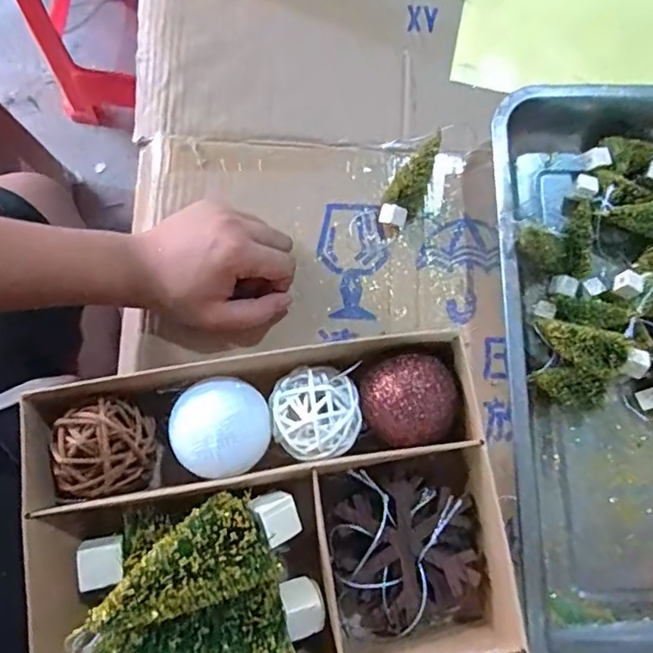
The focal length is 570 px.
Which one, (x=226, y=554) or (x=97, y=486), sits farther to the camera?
(x=97, y=486)

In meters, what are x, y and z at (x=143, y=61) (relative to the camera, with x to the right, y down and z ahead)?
(-0.164, -0.237, 0.507)

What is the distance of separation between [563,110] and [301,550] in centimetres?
39.6

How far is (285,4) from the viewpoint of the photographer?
498mm

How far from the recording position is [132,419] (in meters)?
0.214

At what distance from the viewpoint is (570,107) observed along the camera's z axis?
449 millimetres

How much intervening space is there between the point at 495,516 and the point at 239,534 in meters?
0.093

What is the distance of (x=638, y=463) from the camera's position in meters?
0.445

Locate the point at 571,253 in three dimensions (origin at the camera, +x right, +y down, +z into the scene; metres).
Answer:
(0.191, -0.057, 0.441)

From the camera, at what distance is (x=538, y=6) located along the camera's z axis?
50.5cm

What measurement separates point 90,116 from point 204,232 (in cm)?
96.7

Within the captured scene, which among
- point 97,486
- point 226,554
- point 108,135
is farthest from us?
point 108,135

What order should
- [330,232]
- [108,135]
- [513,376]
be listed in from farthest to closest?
1. [108,135]
2. [330,232]
3. [513,376]

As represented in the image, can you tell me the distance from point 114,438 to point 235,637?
0.080 meters

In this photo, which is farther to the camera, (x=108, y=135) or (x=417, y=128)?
(x=108, y=135)

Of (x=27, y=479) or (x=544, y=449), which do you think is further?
(x=544, y=449)

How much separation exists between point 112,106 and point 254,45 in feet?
2.583

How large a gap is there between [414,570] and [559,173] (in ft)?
1.252

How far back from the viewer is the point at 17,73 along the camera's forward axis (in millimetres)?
1276

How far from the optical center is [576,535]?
43.5 cm

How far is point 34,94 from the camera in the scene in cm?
127.0

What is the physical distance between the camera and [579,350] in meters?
0.407

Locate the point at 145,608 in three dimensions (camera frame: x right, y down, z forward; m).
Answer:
(-0.058, 0.091, 0.183)
